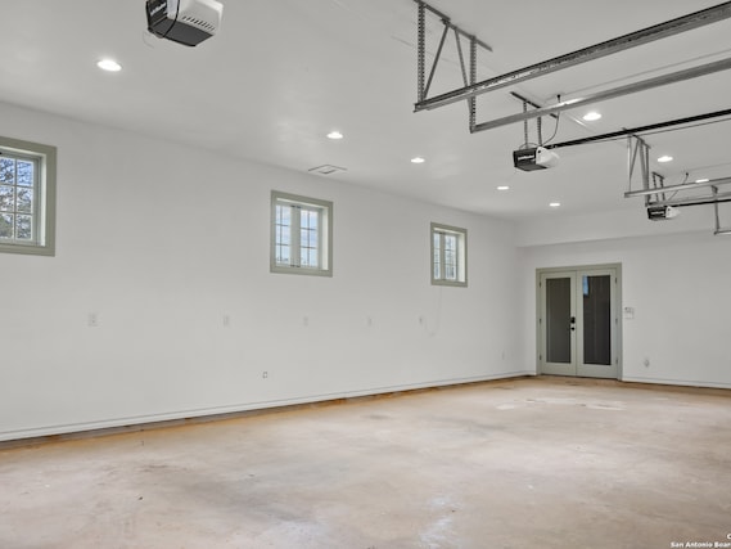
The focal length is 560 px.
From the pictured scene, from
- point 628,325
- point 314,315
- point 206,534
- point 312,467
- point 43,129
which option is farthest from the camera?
point 628,325

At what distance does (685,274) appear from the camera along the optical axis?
963 cm

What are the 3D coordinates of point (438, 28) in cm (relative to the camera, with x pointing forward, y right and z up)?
(372, 49, 164)

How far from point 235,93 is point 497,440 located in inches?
163

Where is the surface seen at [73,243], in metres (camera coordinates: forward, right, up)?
(5.60, -2.92, 0.31)

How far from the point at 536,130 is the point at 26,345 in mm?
5435

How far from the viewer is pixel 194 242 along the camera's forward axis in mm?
6513

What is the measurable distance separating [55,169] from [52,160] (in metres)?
0.09

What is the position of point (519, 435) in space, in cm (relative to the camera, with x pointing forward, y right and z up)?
(579, 161, -168)

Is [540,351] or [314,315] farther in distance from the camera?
[540,351]

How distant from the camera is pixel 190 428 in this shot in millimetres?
6082

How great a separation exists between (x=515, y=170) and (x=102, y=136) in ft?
16.4

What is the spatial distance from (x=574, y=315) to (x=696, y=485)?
23.9 feet

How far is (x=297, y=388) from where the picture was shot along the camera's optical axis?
739 centimetres

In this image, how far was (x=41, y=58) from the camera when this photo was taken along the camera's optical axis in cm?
431

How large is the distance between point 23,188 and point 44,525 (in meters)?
3.51

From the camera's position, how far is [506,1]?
342 cm

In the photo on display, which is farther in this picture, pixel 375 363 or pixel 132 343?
pixel 375 363

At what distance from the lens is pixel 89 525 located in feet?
10.6

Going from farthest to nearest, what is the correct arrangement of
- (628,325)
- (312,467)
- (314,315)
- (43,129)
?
(628,325), (314,315), (43,129), (312,467)

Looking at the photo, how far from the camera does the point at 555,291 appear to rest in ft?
37.2

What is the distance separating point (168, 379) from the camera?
6198 millimetres

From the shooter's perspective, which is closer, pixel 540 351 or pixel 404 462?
pixel 404 462
